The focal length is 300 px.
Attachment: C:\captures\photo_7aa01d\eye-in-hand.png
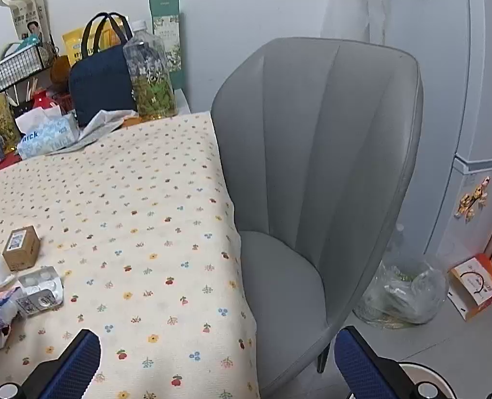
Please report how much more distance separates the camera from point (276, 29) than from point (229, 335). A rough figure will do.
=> ~75 cm.
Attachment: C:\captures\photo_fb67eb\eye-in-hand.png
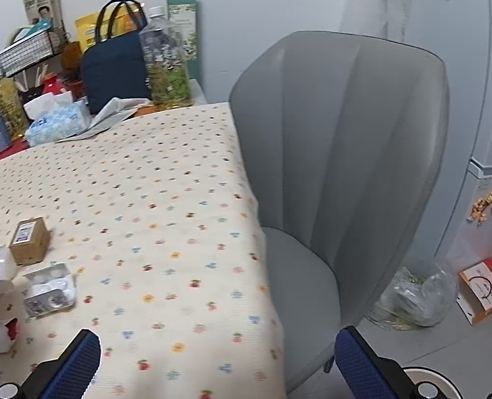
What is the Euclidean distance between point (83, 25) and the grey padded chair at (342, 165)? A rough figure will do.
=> ~77 cm.
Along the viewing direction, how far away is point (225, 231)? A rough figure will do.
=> ~26 cm.
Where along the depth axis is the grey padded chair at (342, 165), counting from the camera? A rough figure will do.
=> ~53 cm.
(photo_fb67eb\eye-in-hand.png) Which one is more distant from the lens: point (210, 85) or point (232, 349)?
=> Point (210, 85).
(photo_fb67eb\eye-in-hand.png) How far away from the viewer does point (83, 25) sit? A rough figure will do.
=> ~64 cm.
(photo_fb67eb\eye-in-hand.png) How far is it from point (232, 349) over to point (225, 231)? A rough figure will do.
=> ~11 cm.
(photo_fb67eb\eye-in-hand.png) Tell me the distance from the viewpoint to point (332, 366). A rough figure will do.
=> ~78 cm.
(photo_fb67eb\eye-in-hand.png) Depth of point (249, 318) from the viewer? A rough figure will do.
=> ~19 cm.
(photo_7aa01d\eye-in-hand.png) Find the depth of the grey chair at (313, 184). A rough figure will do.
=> ~59 cm.
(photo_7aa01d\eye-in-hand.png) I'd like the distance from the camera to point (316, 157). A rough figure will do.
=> ~57 cm.
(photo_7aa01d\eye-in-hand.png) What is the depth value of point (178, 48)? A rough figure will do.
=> ~85 cm.
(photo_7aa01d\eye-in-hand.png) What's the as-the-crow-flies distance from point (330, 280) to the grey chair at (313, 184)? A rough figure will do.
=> ~19 cm.
